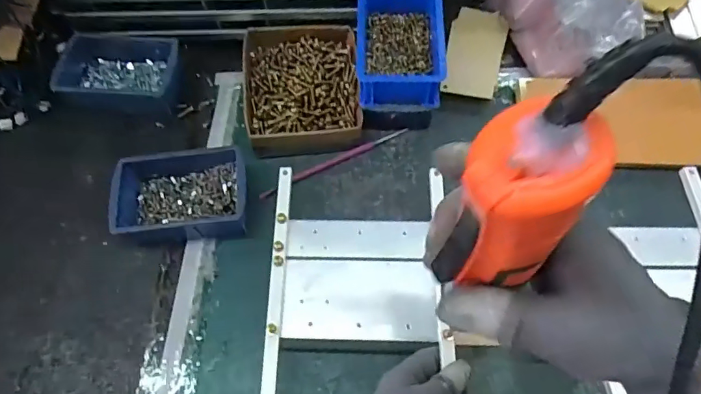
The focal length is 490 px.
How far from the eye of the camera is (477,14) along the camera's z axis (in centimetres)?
68.9

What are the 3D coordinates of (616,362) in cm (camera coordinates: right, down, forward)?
(12.0, 7.4, 21.8)

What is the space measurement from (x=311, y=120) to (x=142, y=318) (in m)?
0.298

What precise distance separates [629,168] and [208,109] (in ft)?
1.763

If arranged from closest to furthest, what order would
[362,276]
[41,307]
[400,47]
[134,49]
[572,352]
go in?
1. [572,352]
2. [362,276]
3. [41,307]
4. [400,47]
5. [134,49]

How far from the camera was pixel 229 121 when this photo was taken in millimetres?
641

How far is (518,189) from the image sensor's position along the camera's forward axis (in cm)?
15.2

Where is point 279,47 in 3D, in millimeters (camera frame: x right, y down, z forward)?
(-96, -202, 659)

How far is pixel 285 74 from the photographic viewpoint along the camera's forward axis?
634 millimetres

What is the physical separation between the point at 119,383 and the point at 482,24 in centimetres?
63.2

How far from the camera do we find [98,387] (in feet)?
1.608

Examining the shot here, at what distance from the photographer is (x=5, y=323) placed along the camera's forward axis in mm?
526

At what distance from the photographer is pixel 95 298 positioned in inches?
21.06

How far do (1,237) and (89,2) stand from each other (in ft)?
1.084

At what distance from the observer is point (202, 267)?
547 millimetres

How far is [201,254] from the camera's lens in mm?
553

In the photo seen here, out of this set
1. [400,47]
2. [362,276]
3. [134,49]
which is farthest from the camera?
[134,49]

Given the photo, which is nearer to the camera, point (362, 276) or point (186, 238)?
point (362, 276)

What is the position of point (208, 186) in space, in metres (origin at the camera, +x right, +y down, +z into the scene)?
(-0.167, -0.012, 0.570)

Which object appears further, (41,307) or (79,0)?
(79,0)

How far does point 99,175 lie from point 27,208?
0.289 ft

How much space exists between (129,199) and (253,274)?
169mm

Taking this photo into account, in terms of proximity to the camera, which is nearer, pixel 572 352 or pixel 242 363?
pixel 572 352
